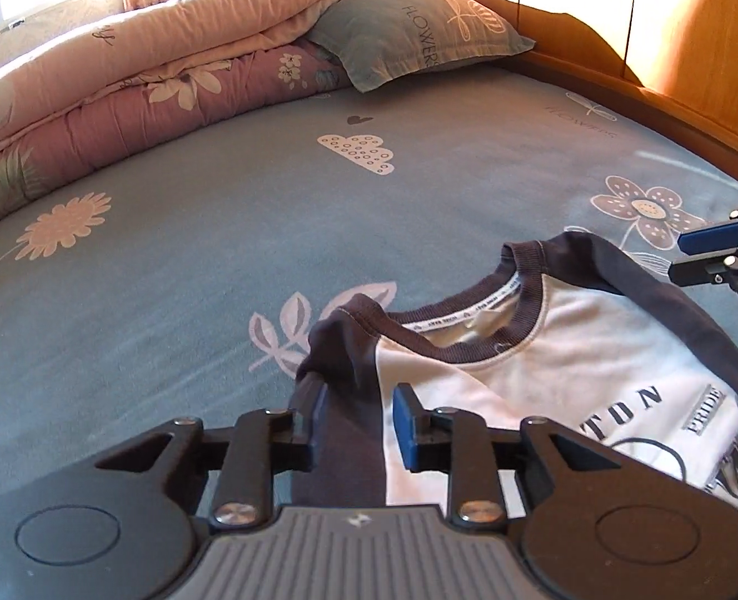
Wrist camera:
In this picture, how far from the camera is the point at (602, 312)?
280 millimetres
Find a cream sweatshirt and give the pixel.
(557, 363)
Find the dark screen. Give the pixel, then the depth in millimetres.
I can't find the dark screen in this picture.
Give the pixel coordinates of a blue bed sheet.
(195, 264)
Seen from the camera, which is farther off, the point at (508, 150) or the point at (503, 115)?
the point at (503, 115)
